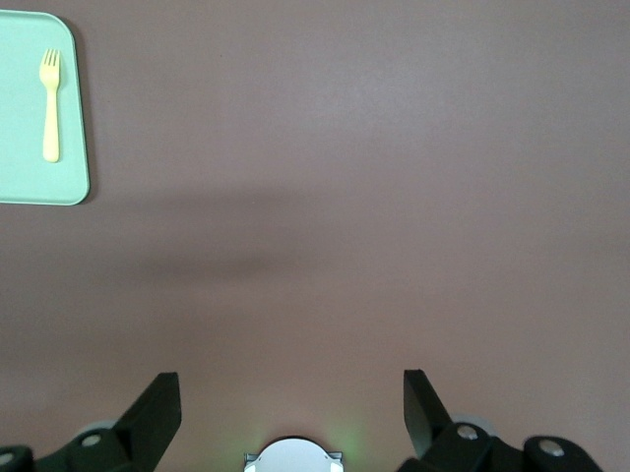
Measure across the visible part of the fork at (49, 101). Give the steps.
Actual size: about 15.8 cm
Opposite edges: (48, 161), (50, 49)
Size in pixels = sqrt((50 - 48)^2 + (161 - 49)^2) = 112 px
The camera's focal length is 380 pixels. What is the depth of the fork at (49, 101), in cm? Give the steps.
Depth = focal length * actual size / size in pixels = 380 * 15.8 / 112 = 53.6 cm
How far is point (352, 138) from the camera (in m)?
0.57
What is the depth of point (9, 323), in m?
0.64
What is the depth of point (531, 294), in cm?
64.6
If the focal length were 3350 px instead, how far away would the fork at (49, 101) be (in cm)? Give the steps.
Depth = focal length * actual size / size in pixels = 3350 * 15.8 / 112 = 472.6 cm
